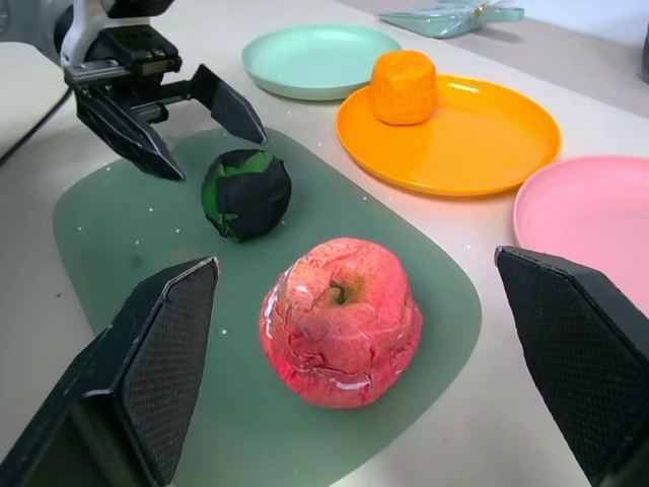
Q1. does the surface at (599, 457) sit further than 5 inches away from the lens
(yes/no)
A1. no

Q2. Quick one: how much further out is the surface at (86, 269) than the surface at (588, 314)? [inches] Roughly is fine. Just the number.
A2. 8

Q3. Less than 29 inches between the lens and the surface at (631, 80)? (yes/no)
A3. yes

Q4. Could you check which is nearer to the camera, the surface at (594, 424) or the surface at (283, 333)?
A4. surface at (594, 424)

Q5. What's the z-distance of the surface at (491, 140) from the camera? [inches] Roughly is fine. Just the number.
A5. 14

Q6. Give me the direct distance from the surface at (588, 314) to the surface at (599, 457). [inches] Roughly is fine. Just the number.
A6. 1

Q7. Q: distance between the surface at (86, 269) and the surface at (631, 80)? [inches] Roughly is fine. Just the number.
A7. 23

